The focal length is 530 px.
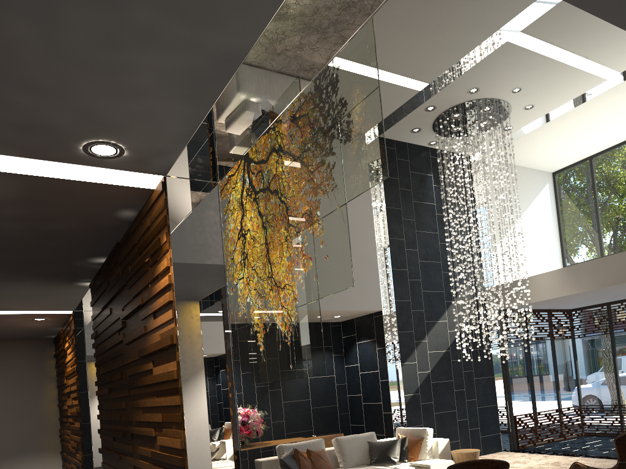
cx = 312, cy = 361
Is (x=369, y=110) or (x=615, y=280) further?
(x=615, y=280)

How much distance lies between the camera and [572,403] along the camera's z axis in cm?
1153

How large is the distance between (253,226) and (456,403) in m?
6.26

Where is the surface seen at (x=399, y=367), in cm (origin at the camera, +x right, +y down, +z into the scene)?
(151, 12, 917)

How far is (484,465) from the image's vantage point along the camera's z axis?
156 inches

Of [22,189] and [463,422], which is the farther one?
[463,422]

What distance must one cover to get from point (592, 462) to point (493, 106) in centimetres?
599

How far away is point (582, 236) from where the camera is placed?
11.4 meters

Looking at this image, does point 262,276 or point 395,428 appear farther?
point 395,428

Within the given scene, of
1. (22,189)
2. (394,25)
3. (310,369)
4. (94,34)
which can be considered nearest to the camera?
(94,34)

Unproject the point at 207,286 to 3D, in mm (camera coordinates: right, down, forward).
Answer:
(-590, -419, 2947)

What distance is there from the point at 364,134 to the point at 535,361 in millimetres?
8952

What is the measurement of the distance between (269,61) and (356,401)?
26.9 ft

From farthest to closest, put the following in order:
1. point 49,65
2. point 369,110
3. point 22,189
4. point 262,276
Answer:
point 262,276
point 369,110
point 22,189
point 49,65

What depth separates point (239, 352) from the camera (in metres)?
9.08

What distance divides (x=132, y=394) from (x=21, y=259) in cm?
151

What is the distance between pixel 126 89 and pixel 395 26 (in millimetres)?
5702

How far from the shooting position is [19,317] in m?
6.71

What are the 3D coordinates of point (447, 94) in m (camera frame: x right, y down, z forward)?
(2.09, -4.15, 8.22)

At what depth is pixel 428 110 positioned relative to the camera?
8652 millimetres

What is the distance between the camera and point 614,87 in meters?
8.44

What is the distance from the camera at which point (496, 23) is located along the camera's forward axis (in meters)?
6.64

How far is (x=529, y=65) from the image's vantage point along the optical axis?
7606 millimetres
